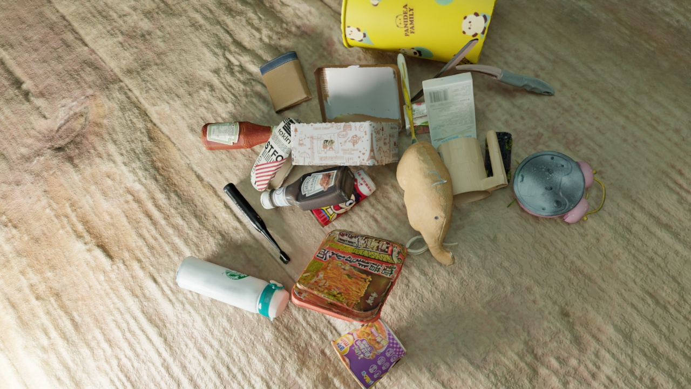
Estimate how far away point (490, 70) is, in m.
0.890
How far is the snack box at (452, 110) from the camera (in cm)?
90.5
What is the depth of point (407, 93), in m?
0.928
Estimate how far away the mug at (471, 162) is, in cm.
89.7
